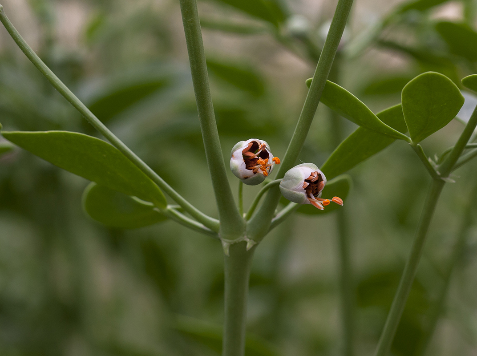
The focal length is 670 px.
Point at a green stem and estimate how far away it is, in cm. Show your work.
Location: (187, 222)
Endpoints: (159, 209), (219, 238)
Size in the image = sqrt((219 - 159)**2 + (238 - 209)**2) = 67 px
Real size ~ 1.1 cm
Depth = focal length * real size / size in the image = 670 * 1.1 / 67 = 11.0 cm
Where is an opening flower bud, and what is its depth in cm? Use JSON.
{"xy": [306, 186], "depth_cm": 9.8}
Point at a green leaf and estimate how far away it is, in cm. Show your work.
Location: (355, 111)
Endpoints: (309, 80), (410, 141)
Size in the image = sqrt((410 - 309)**2 + (141 - 80)**2) = 118 px
Real size ~ 1.8 cm
Depth = focal length * real size / size in the image = 670 * 1.8 / 118 = 10.2 cm
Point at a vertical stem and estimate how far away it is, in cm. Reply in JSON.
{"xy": [240, 198], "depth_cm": 11.1}
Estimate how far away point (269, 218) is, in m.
0.108
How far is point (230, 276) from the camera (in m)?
0.112
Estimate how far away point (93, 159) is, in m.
0.107
